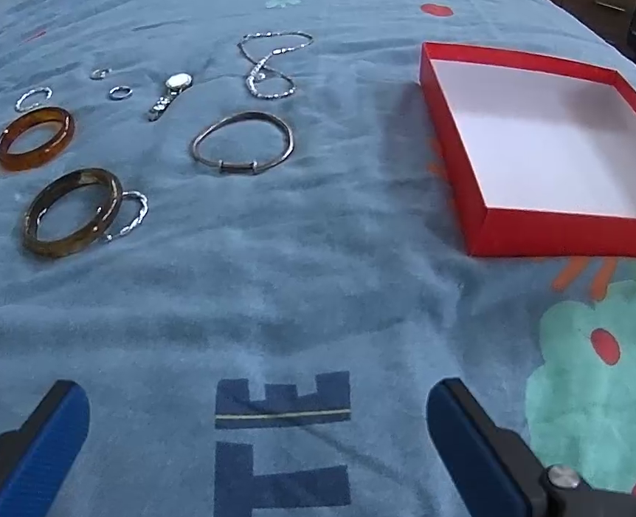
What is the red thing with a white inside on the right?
An empty open box
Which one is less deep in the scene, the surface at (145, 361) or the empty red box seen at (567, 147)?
the surface at (145, 361)
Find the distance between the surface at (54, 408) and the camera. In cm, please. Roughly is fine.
9 cm
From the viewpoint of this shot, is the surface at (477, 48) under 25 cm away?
no
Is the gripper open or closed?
Open
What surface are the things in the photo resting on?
They are resting on a blue-grey patterned cloth that looks like bedding.
